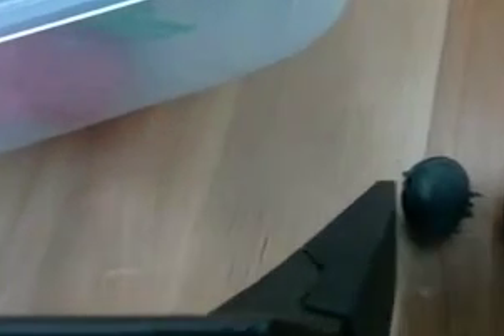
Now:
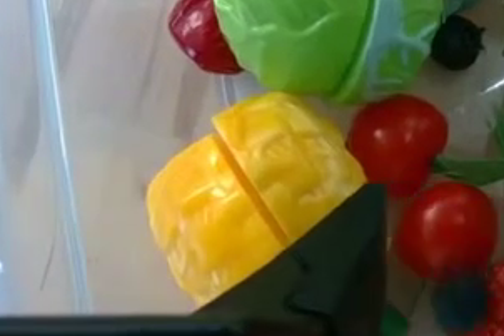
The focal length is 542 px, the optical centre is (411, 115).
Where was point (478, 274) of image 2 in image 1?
moved
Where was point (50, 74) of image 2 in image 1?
out of view
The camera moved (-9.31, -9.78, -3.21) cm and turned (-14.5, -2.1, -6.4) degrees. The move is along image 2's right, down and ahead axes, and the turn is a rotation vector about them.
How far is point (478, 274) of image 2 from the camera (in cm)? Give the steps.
Match in image 1: it moved, so can't triangulate
Estimated depth: about 12.8 cm
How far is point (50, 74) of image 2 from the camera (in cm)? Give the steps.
Match in image 1: out of view, so can't triangulate
Estimated depth: about 15.6 cm
